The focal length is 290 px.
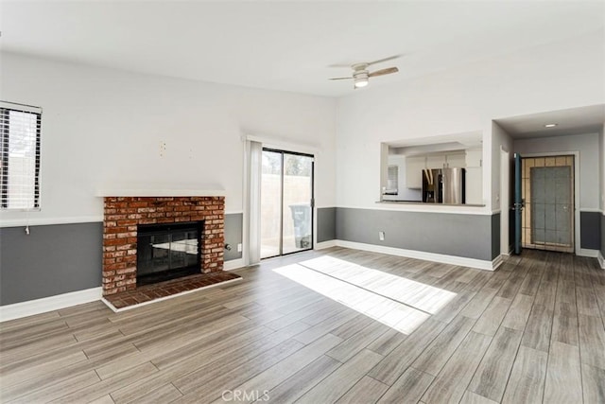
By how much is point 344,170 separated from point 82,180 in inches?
184

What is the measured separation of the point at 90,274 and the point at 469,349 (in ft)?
12.9

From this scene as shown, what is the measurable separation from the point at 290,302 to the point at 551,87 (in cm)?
465

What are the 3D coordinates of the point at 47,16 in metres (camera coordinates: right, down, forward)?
(-2.13, -1.55, 2.43)

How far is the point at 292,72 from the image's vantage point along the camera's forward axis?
435 cm

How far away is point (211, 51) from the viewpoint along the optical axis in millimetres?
3369

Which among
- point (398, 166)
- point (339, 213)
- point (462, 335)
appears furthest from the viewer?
point (398, 166)

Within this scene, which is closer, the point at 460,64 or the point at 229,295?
the point at 229,295

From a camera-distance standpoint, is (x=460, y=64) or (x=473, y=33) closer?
(x=473, y=33)

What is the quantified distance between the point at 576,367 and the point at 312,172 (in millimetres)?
4770

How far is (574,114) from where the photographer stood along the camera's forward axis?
170 inches

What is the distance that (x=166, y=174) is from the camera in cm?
395

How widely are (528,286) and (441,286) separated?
1.18 metres

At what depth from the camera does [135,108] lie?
364 cm

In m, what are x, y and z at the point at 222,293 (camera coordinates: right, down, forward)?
(-0.97, 1.12, 3.55)

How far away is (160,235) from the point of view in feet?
12.9

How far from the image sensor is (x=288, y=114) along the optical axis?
5.46 m

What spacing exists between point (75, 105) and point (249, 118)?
7.56 ft

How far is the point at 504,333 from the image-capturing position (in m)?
2.60

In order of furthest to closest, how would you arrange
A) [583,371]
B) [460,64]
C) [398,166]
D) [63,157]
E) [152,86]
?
[398,166]
[460,64]
[152,86]
[63,157]
[583,371]

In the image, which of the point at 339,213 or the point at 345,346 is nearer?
the point at 345,346

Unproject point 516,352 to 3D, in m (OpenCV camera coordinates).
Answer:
(1.69, 1.19, 2.29)

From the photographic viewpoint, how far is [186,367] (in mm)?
2084
